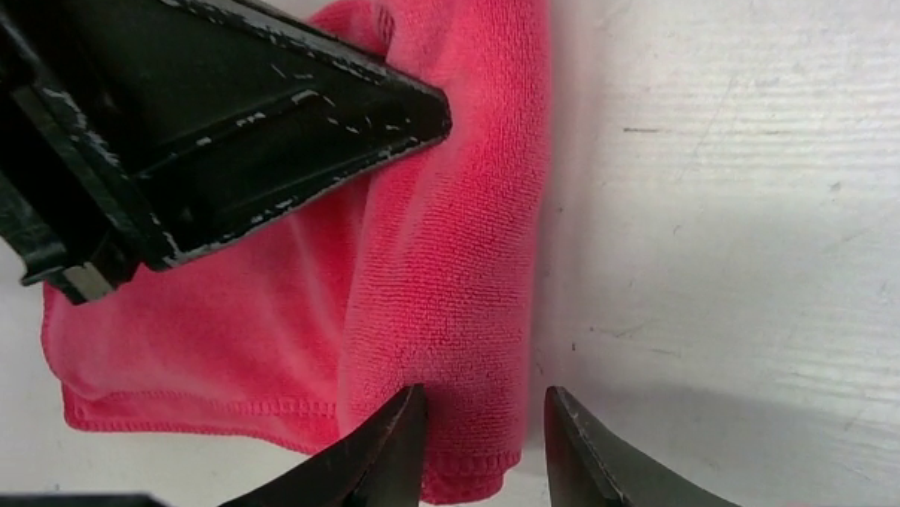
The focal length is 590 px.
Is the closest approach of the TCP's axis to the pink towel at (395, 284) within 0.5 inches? No.
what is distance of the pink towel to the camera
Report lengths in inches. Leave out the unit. 6.0
